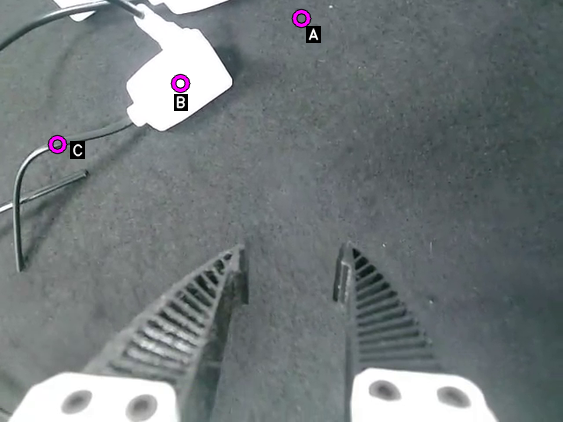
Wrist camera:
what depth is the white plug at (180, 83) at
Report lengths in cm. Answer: about 20.1 centimeters
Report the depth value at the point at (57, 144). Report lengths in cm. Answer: about 21.0 centimeters
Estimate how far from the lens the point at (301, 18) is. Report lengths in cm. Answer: about 20.0 centimeters
